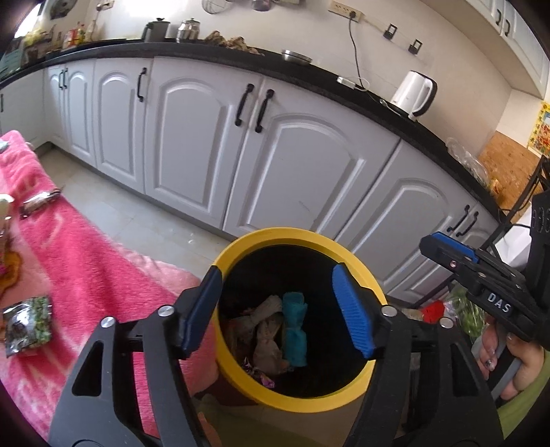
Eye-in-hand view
[request] Of the two, the spot at 427,231 and the black counter at 213,52, which is closest to the camera?
[reply] The black counter at 213,52
[request] Compute the depth of the teal wrapper at 295,330 in camera coordinates. Answer in inches.
[reply] 15.6 inches
[request] What distance separates the crumpled beige paper at 266,327 from the camera? Answer in inches.
[reply] 16.2 inches
[request] Depth estimate for the pink blanket at 103,261, please. Answer in inches.
[reply] 5.7 inches
[request] Does the spot at 310,384 appear deeper in the image than the white kettle at 414,93?
[reply] No
[request] Depth-wise, which is further back, the spot at 122,248 or the yellow-rimmed bin at 275,237?
[reply] The yellow-rimmed bin at 275,237
[request] What is the depth value of the purple wrapper at 261,377? Answer in inches.
[reply] 11.7 inches
[request] Tell me: the spot at 279,369 or the spot at 433,309, which is nearer the camera?
[reply] The spot at 279,369
